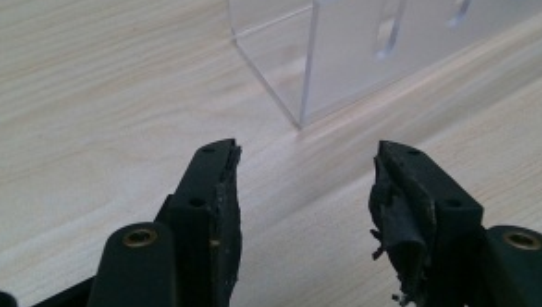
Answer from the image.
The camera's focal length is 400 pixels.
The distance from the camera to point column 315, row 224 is 15.8 cm.
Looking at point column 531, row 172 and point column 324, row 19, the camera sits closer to point column 324, row 19.
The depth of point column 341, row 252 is 15.2 cm.
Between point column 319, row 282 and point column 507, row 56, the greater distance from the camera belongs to point column 507, row 56.
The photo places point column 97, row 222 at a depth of 15.7 cm.
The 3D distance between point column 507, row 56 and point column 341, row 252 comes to 13.9 cm.
